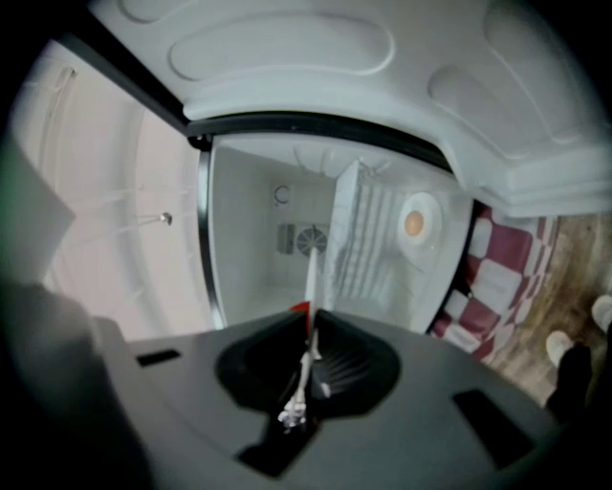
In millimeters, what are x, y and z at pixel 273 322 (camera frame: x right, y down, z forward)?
(-22, 51, 84)

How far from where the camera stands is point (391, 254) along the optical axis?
1.280 feet

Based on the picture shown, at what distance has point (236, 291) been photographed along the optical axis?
0.26m

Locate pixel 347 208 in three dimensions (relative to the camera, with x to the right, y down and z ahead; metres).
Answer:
(0.058, -0.050, 0.208)

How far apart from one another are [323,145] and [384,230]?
309 mm

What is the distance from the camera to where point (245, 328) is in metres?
0.07

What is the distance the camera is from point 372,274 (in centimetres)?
41.5

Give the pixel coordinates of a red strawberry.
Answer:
(299, 309)

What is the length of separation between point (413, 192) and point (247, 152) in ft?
1.19

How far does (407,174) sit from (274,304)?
0.42m

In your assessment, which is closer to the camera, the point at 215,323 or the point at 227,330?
the point at 227,330

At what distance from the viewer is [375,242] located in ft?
1.28

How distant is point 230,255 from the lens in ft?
0.76

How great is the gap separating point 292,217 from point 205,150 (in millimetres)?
254

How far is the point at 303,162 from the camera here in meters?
0.22

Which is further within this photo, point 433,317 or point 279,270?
point 279,270

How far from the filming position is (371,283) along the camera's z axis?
0.42 meters

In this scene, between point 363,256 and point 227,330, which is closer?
point 227,330
